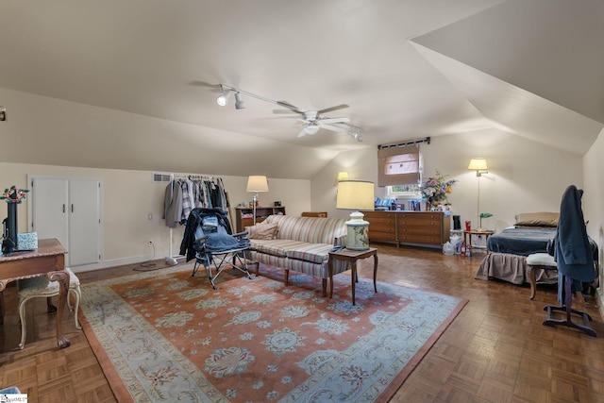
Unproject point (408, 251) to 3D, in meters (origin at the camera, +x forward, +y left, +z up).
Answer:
(6.02, -2.34, -1.10)

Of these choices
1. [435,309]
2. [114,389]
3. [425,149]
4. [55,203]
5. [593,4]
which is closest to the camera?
[593,4]

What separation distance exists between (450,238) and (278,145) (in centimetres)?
430

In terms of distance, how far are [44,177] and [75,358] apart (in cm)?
357

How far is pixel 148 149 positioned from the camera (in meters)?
4.92

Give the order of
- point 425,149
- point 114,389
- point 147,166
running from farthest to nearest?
point 425,149 → point 147,166 → point 114,389

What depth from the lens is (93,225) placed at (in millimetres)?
4785

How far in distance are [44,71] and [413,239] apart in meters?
6.53

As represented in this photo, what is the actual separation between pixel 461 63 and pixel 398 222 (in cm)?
445

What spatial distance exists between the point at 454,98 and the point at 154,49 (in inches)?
145

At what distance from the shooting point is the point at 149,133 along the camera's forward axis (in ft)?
15.2

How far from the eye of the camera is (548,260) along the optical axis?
306 centimetres

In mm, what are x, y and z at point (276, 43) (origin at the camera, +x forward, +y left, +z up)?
(2365, 216, 1363)

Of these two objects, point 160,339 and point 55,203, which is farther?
point 55,203

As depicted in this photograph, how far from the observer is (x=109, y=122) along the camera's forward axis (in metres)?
4.12

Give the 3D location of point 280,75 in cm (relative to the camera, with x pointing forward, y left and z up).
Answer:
(299, 23, 137)

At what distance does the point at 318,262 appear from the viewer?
10.9ft

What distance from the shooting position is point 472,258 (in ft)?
17.3

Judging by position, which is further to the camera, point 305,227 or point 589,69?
point 305,227

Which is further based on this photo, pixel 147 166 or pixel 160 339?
pixel 147 166

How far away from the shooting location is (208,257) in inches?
151

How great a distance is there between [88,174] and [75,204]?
552 mm

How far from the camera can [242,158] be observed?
20.8 feet
